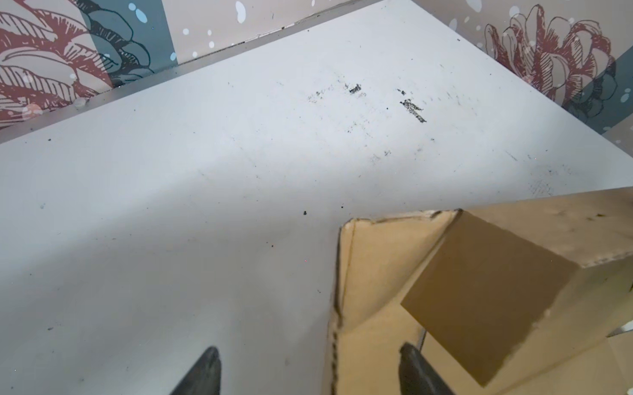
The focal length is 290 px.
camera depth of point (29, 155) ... 266 mm
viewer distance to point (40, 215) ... 243 mm
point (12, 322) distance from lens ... 205 mm
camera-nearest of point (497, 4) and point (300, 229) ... point (300, 229)
